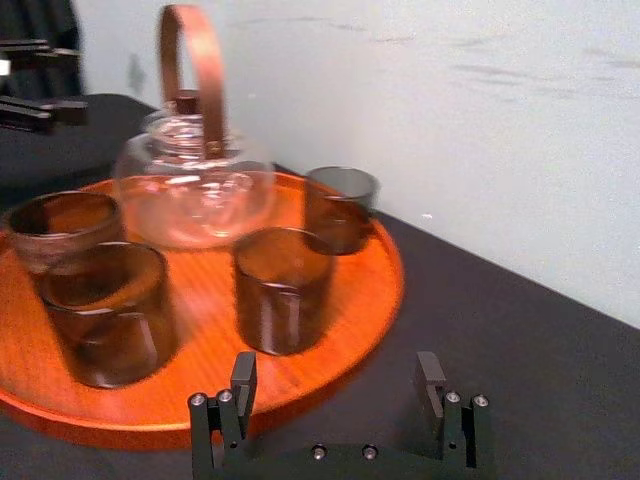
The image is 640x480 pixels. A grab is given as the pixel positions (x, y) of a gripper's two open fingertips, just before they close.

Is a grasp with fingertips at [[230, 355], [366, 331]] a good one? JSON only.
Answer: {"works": false, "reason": "slips"}

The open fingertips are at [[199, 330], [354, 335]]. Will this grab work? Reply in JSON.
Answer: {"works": false, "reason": "slips"}

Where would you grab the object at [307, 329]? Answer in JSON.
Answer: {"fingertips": [[216, 284], [346, 286]]}

